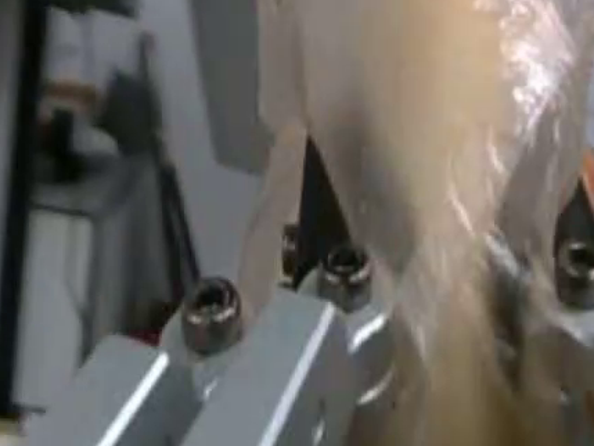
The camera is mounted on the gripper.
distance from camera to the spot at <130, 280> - 2.40 meters
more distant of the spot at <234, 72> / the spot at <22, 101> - the spot at <234, 72>
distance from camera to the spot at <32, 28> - 1.22 meters
